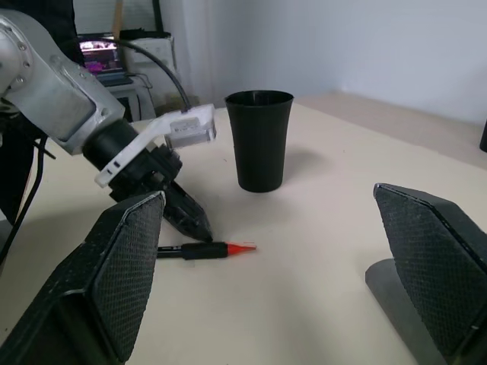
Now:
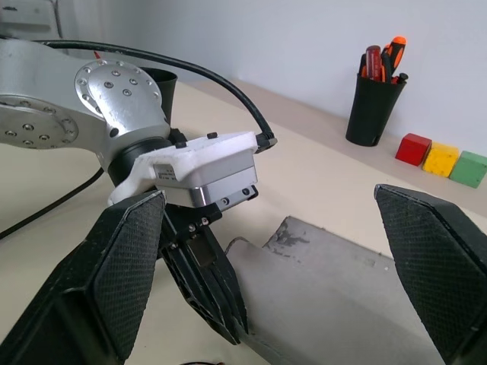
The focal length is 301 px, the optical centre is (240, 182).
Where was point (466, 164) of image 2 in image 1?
out of view
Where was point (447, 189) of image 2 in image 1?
out of view
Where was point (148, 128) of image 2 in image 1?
moved
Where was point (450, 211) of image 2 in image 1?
on the gripper
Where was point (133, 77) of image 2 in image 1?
moved
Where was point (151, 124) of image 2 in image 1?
moved
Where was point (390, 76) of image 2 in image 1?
out of view
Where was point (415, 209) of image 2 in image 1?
on the gripper
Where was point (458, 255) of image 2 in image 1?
on the gripper
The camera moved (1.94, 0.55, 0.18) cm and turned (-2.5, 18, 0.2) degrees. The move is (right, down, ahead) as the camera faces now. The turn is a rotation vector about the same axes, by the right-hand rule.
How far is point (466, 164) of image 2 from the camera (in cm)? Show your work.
In image 1: out of view, so can't triangulate
Depth ≈ 45.7 cm
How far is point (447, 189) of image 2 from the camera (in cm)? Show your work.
In image 1: out of view, so can't triangulate
Depth ≈ 44.4 cm
